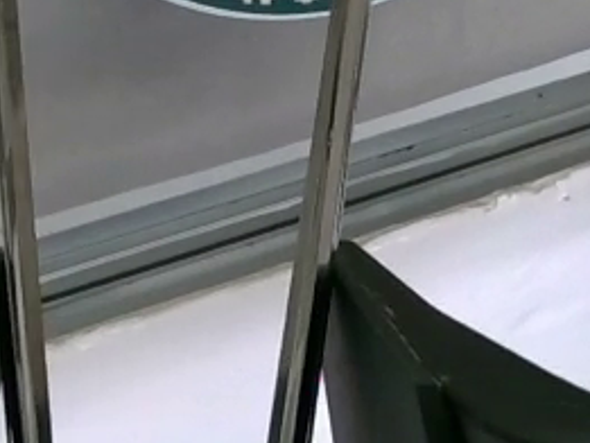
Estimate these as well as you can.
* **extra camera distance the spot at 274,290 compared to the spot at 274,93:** 67 millimetres
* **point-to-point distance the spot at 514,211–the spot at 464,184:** 30 millimetres
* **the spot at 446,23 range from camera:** 300 millimetres
